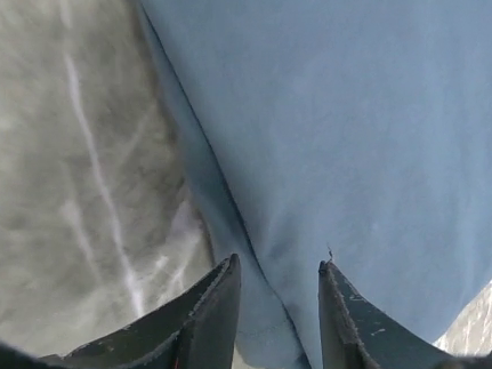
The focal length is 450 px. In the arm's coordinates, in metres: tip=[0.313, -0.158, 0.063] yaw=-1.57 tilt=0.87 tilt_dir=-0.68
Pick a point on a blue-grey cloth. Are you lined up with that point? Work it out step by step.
Blue-grey cloth: at (364, 91)
Going straight down, the gripper lands at: (211, 236)
Error right in the image ≈ 0.074 m
Error up in the image ≈ 0.059 m
Image right, in the arm's axes = (cos(yaw), sin(yaw)) = (cos(-1.57), sin(-1.57)) = (0.001, -1.000)
Image up, in the arm's axes = (-sin(yaw), cos(yaw)) = (1.000, 0.001)
Move = error right × image right + error up × image up = 0.074 × (0.001, -1.000) + 0.059 × (1.000, 0.001) = (0.059, -0.074) m
New position = tip + move = (0.313, -0.158) + (0.059, -0.074) = (0.372, -0.232) m
Length of the move = √(0.059² + (-0.074)²) = 0.095 m
Lined up (within 0.02 m)? 0.095 ≥ 0.02, so no
